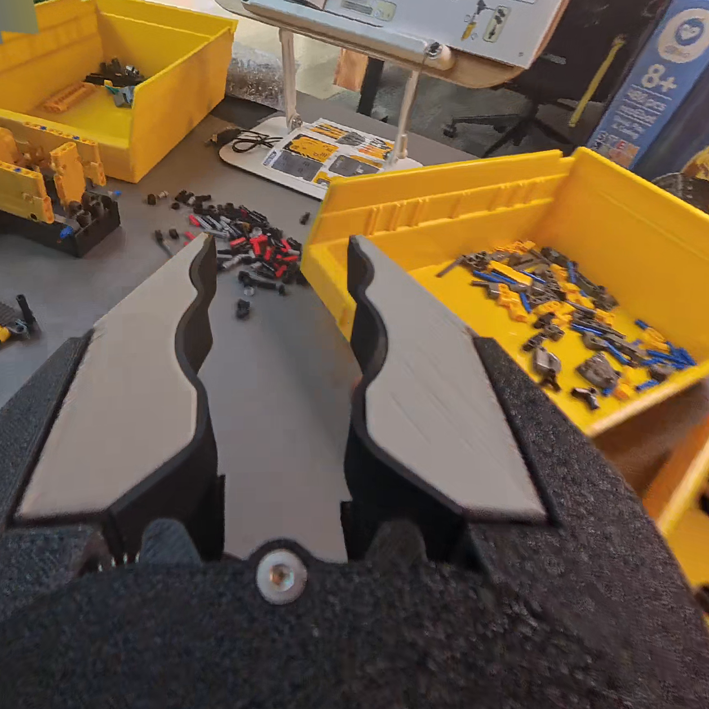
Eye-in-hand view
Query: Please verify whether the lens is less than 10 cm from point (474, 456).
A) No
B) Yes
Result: B
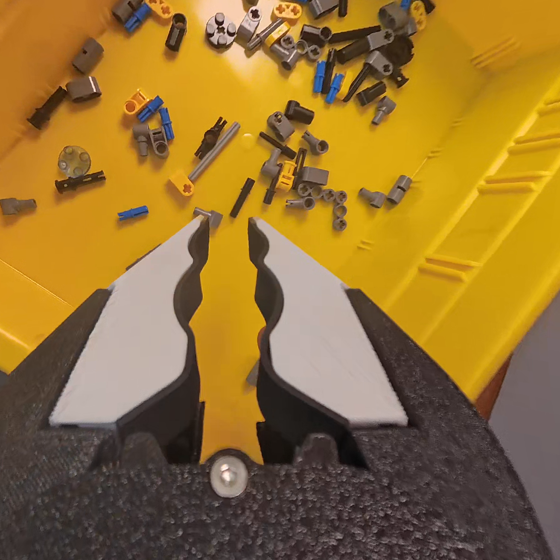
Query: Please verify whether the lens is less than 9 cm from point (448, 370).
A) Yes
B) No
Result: B
